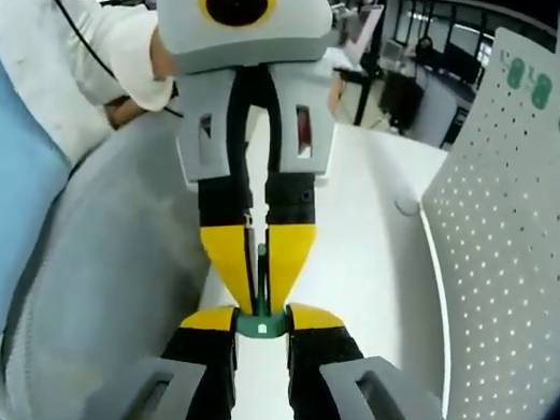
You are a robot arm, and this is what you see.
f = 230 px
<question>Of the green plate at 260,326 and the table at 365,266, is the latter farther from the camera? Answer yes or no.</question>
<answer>yes</answer>
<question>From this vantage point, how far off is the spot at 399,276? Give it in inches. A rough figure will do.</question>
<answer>12 inches</answer>
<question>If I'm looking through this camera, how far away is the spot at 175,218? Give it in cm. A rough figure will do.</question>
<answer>28 centimeters</answer>
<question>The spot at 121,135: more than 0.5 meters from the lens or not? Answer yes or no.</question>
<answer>no</answer>
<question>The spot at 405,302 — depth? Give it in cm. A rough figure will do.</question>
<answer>28 centimeters</answer>
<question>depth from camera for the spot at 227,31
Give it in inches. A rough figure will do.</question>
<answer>3 inches</answer>
